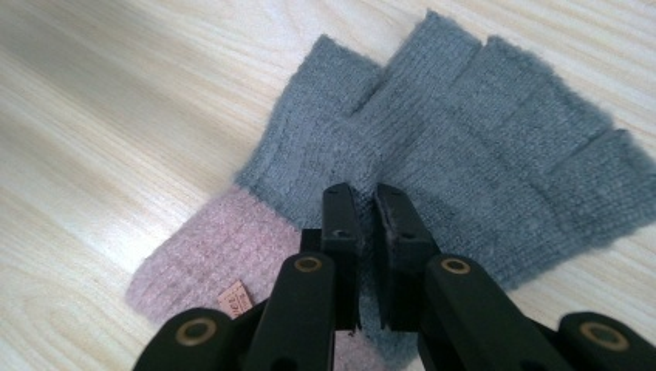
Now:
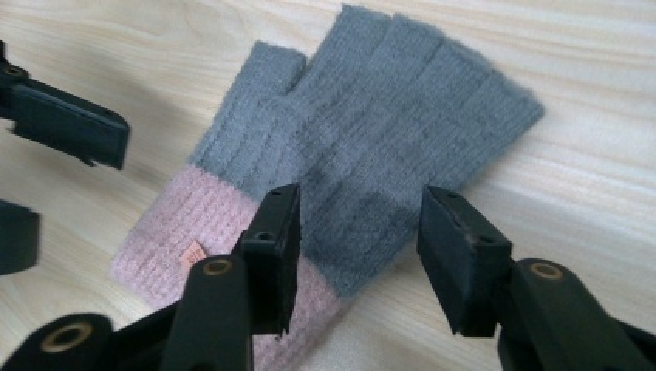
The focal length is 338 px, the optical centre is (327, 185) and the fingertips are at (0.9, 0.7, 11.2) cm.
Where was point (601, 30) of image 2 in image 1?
out of view
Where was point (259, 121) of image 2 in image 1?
[317, 147]
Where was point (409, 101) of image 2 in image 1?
[485, 154]
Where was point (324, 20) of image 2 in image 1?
[384, 26]
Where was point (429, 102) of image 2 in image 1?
[510, 159]
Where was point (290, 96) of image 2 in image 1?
[355, 118]
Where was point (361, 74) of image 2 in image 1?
[435, 109]
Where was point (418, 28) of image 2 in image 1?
[518, 57]
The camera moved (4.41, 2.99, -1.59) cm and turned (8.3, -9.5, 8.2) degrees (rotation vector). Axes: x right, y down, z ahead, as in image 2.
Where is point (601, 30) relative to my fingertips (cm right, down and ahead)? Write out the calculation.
Match in image 1: out of view, so can't triangulate
Estimated depth ~ 13.0 cm
Right of the camera = (x - centre x) * depth / focal length = (601 - 327) * 13.0 / 338 = 10.5 cm
Down from the camera = (y - centre y) * depth / focal length = (30 - 185) * 13.0 / 338 = -6.0 cm
Offset = (right, down, depth) - fingertips = (10.5, -6.0, 13.0) - (0.9, 0.7, 11.2) = (9.6, -6.7, 1.8) cm
If I closed now, would that point be between the fingertips? no
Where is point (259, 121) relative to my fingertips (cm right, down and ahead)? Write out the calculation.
Match in image 1: (317, 147)
Lens distortion: small
Corrected for the turn = (317, 147) rotated by (-8.3, 9.5, -8.2) degrees = (371, 194)
Shift in x = 371 - 259 = 112 px
Pixels from centre = 371 - 327 = 44 px
Depth = (focal length * move right - pixels from centre * move ahead) / shift = (338 * 4.41 - 44 * (-1.59)) / 112 = (1490.58 - (-69.96)) / 112 = 1560.54 / 112 = 13.9 cm
Right of the camera = (x - centre x) * depth / focal length = (259 - 327) * 13.9 / 338 = -2.8 cm
Down from the camera = (y - centre y) * depth / focal length = (121 - 185) * 13.9 / 338 = -2.6 cm
Offset = (right, down, depth) - fingertips = (-2.8, -2.6, 13.9) - (0.9, 0.7, 11.2) = (-3.7, -3.3, 2.7) cm
If I closed now, would that point be between the fingertips? no
